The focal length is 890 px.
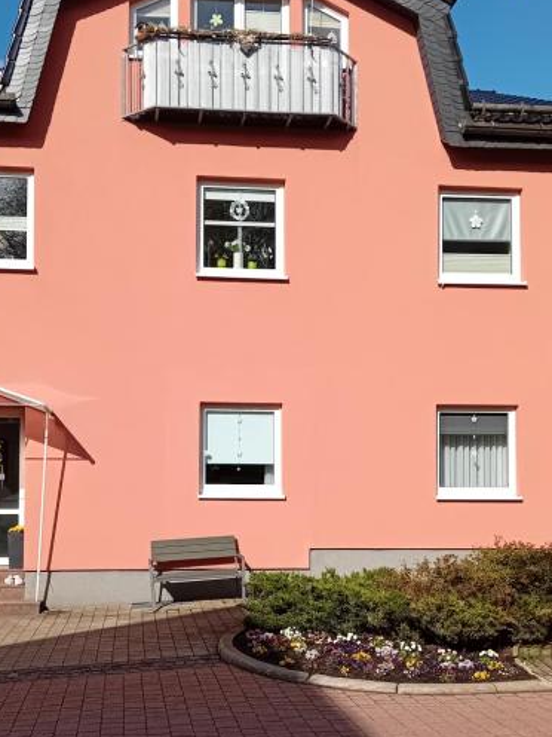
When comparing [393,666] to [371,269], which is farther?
[371,269]

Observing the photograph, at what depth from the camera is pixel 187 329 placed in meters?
12.2

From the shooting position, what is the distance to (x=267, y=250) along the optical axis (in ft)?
41.7

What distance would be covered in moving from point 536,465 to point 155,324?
18.7 feet

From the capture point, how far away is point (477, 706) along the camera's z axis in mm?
6899

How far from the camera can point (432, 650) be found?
8.26 m

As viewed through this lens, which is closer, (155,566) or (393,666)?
(393,666)

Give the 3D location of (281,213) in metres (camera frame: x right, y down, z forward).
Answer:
(0.06, -2.16, 12.70)

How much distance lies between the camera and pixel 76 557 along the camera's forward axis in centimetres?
1152

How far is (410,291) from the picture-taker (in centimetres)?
1276

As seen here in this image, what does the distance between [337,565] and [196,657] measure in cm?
397

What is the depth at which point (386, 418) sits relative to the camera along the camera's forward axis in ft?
41.0

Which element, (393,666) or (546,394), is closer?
(393,666)

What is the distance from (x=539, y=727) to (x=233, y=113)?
877 centimetres

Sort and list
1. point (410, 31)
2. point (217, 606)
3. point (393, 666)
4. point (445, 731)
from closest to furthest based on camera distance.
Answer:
1. point (445, 731)
2. point (393, 666)
3. point (217, 606)
4. point (410, 31)

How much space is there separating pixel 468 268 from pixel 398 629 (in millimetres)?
6291

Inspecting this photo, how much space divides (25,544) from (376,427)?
5.03 meters

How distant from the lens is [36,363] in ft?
38.5

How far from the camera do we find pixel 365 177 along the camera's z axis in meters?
12.8

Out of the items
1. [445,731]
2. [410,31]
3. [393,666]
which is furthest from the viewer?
[410,31]

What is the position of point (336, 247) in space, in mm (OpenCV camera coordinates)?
(827, -1671, 12638)

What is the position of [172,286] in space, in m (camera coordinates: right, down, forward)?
(-1.41, -1.12, 12.22)

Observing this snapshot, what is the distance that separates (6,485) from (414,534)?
5.71m
